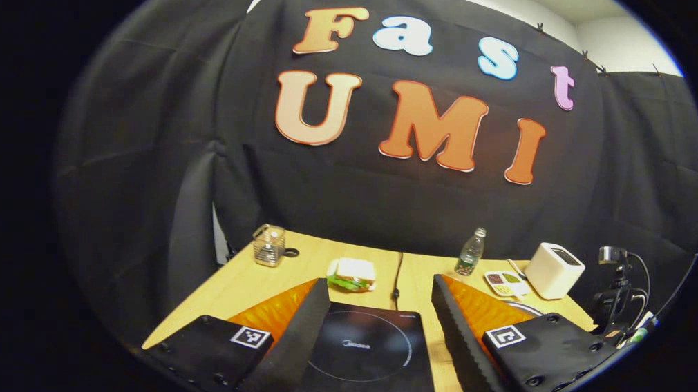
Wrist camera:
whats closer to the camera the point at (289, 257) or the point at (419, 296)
The point at (419, 296)

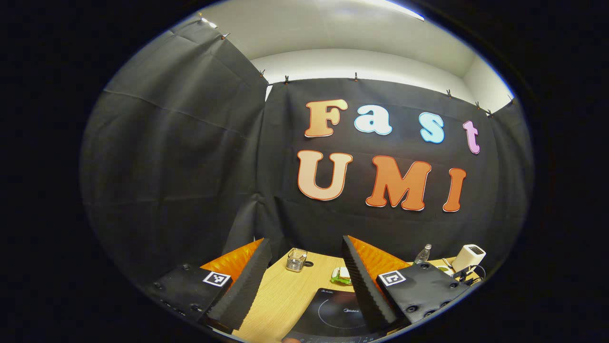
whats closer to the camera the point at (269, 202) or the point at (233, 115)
The point at (233, 115)

